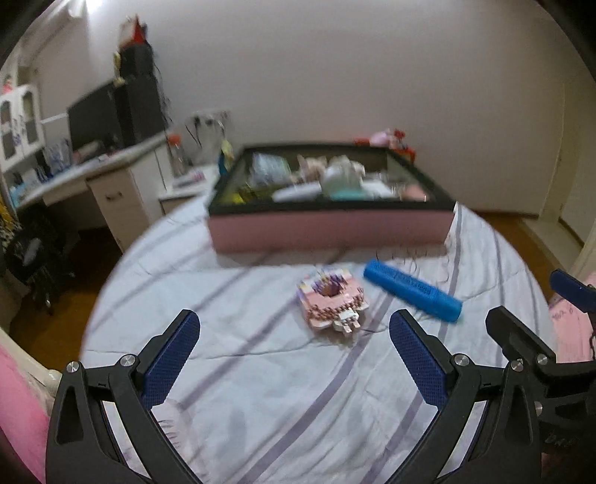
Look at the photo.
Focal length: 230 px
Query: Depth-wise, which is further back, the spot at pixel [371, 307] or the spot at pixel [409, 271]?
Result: the spot at pixel [409, 271]
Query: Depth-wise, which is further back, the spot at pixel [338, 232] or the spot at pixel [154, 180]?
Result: the spot at pixel [154, 180]
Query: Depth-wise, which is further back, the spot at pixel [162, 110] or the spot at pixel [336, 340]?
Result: the spot at pixel [162, 110]
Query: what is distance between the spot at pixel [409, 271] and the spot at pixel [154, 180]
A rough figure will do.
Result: 116 centimeters
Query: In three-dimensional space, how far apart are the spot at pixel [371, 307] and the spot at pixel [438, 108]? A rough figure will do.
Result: 159 centimeters
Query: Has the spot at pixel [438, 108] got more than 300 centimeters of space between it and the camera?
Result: no
